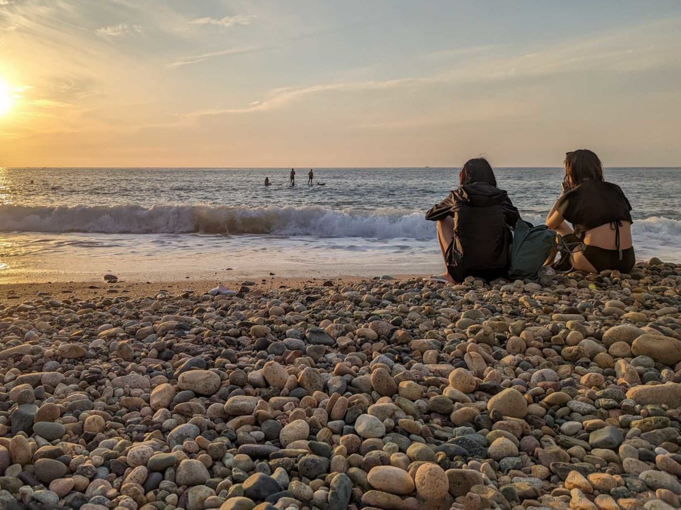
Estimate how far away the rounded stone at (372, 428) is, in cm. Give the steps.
Endpoints: (353, 426), (385, 426)
Physical span ~ 15.6 cm
Span in pixels = 385 - 353 = 32 px
Focal length ~ 510 px
Distance from the camera = focal length * physical span / span in pixels = 510 * 15.6 / 32 = 248.6 cm
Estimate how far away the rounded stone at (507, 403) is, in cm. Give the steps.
Endpoints: (487, 404), (527, 404)
Physical span ~ 21.2 cm
Span in pixels = 527 - 487 = 40 px
Distance from the camera = focal length * physical span / span in pixels = 510 * 21.2 / 40 = 270.3 cm
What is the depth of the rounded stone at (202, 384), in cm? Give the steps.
Endpoints: (177, 380), (220, 384)
Physical span ~ 25.4 cm
Span in pixels = sqrt((220 - 177)**2 + (384 - 380)**2) = 43 px
Distance from the camera = focal length * physical span / span in pixels = 510 * 25.4 / 43 = 301.3 cm
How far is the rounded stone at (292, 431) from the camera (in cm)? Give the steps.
Endpoints: (279, 437), (309, 426)
Physical span ~ 15.7 cm
Span in pixels = sqrt((309 - 279)**2 + (437 - 426)**2) = 32 px
Distance from the camera = focal length * physical span / span in pixels = 510 * 15.7 / 32 = 250.2 cm
